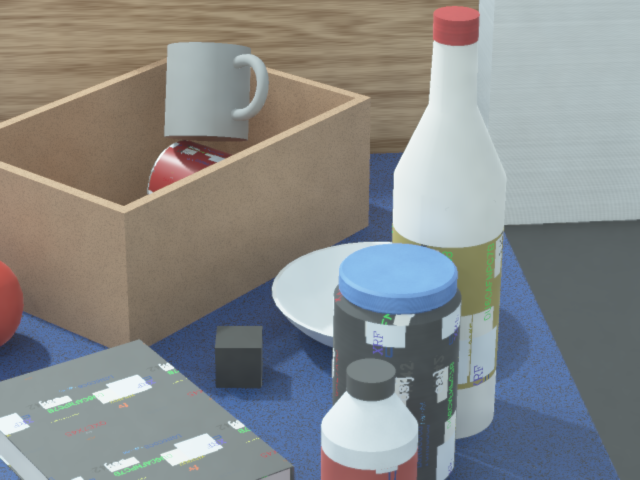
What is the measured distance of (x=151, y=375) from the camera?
1325 mm

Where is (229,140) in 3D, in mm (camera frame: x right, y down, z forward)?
(-77, -85, 1576)

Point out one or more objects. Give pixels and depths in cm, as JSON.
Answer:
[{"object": "bottle", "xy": [369, 428], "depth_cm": 111.7}, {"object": "cube", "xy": [239, 357], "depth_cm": 134.8}]

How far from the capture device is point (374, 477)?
3.684ft

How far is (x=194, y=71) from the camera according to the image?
1.528 m

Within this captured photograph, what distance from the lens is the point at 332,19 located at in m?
1.718

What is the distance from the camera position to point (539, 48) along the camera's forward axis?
3.207m

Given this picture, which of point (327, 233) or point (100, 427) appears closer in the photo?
point (100, 427)

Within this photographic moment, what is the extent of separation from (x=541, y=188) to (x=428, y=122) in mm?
2129

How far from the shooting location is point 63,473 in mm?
1209

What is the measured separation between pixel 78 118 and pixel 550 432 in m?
0.509

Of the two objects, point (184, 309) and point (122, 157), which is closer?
point (184, 309)

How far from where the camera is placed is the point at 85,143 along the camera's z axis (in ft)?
5.181

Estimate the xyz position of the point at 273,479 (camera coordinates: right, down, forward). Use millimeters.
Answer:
(-31, 158, 1216)

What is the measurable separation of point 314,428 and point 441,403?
134mm

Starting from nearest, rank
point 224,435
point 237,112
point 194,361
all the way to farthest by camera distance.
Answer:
point 224,435 < point 194,361 < point 237,112

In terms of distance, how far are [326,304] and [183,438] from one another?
0.251m

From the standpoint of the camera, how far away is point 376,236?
1.593m
